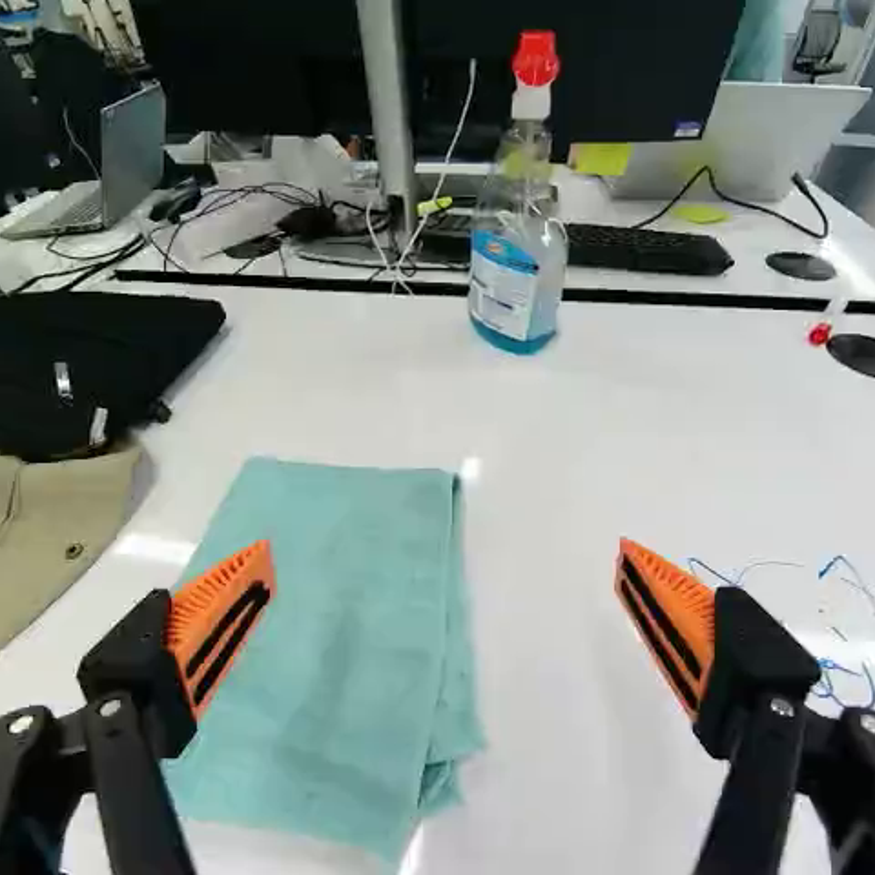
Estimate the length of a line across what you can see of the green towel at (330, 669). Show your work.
Real size ≈ 22.1 cm
Edge pixels: (318, 837), (346, 468)
Size in the image = sqrt((346 - 318)^2 + (837 - 468)^2) = 370 px
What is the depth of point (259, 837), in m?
0.205
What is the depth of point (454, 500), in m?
0.347
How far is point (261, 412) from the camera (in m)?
0.425
